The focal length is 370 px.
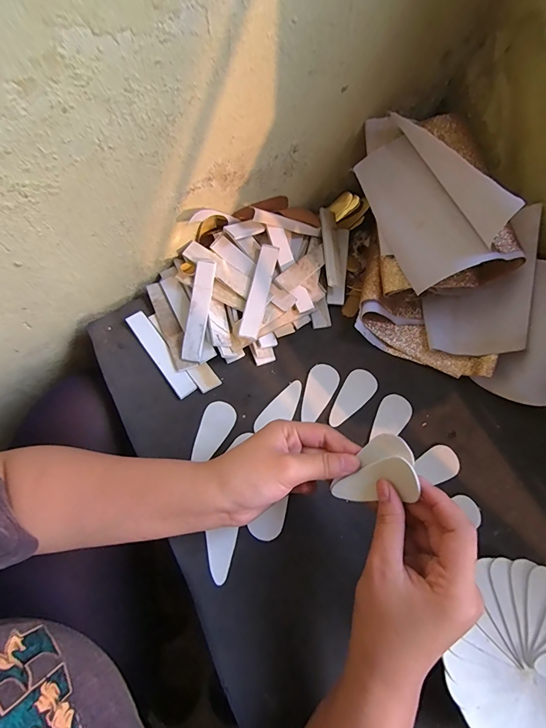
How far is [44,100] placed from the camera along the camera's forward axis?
226 mm

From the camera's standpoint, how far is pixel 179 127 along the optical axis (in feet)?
0.935

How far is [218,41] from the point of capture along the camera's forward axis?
0.249m

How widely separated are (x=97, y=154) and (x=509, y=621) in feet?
1.537

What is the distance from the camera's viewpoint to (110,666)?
278mm

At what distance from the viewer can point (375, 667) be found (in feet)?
0.716

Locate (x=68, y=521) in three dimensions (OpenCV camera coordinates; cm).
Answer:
(-16.2, 12.4, 29.0)

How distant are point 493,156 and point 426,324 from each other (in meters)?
0.187

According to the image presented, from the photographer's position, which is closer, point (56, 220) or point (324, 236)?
point (56, 220)

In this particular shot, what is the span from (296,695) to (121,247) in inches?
16.36

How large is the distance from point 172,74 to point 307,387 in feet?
0.922

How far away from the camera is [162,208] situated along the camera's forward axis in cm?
34.2

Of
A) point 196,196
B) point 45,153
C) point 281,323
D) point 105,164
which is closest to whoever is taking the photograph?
point 45,153

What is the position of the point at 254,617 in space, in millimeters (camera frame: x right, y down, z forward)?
(-16, 216, 311)

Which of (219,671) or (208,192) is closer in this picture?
(219,671)

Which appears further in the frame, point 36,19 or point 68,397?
point 68,397

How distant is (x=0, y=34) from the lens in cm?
19.3

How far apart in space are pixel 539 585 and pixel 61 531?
0.384m

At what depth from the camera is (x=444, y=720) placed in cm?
28.9

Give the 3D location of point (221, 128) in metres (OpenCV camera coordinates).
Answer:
(-0.043, -0.196, 0.305)

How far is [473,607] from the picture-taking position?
20.6cm

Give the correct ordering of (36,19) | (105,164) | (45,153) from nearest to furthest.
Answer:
(36,19)
(45,153)
(105,164)

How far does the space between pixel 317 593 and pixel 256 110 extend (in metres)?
0.416
